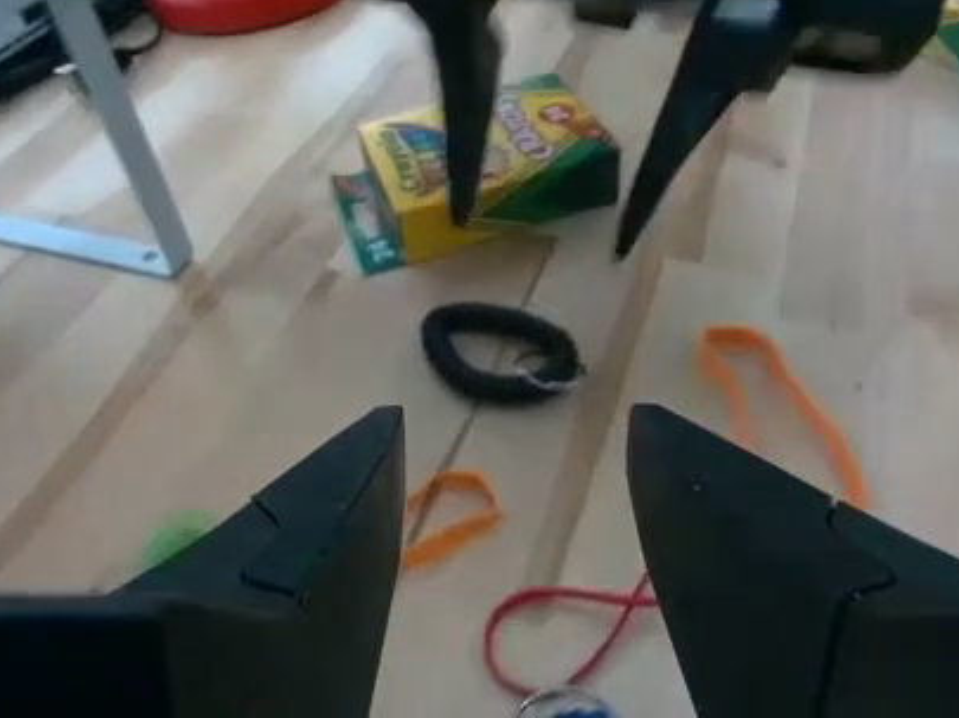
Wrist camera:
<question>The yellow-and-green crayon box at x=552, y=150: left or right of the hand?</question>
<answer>Right</answer>
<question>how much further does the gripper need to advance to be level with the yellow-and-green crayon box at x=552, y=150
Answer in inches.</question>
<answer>Approximately 8.7in</answer>
